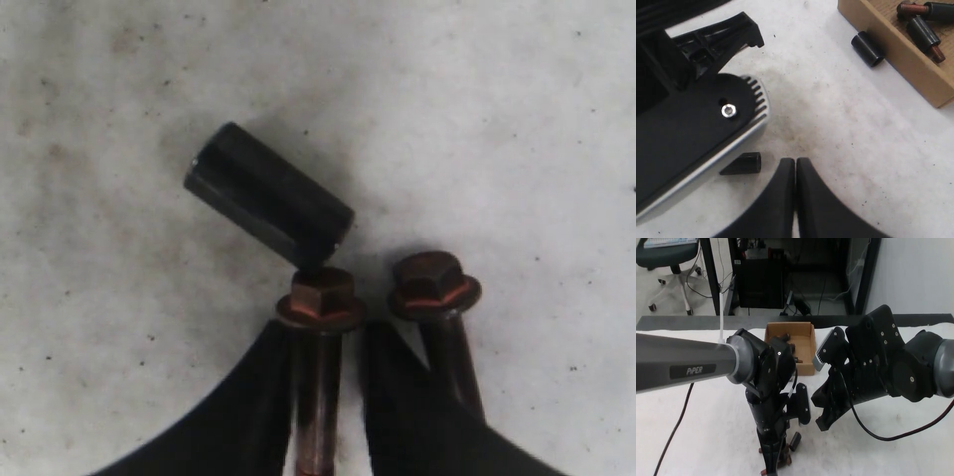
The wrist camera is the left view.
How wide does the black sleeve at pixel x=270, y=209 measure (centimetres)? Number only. 1.7
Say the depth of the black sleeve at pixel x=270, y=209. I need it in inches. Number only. 4.0
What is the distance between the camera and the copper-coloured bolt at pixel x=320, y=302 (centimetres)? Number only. 10.4
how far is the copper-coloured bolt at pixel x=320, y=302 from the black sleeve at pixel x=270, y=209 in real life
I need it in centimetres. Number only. 2.3
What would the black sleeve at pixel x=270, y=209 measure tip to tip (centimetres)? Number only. 3.4
